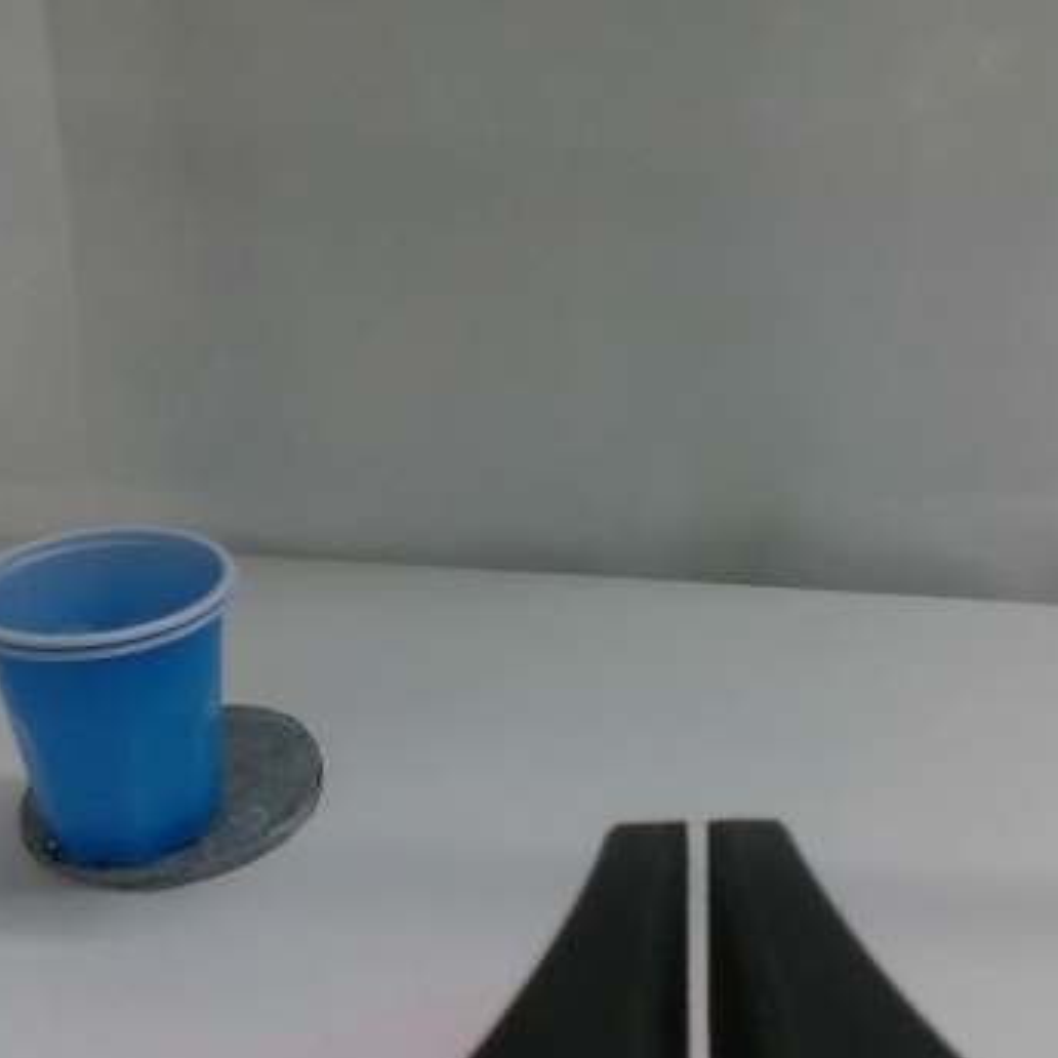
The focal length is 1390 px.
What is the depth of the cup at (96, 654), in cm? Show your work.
Physical size: about 9.7 cm
Edges: (96, 530), (96, 862)
Size in pixels = 862 - 530 = 332 px
Depth = focal length * physical size / size in pixels = 1390 * 9.7 / 332 = 40.6 cm
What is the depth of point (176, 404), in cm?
59.1
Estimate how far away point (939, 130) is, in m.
0.540
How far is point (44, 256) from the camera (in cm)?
55.9
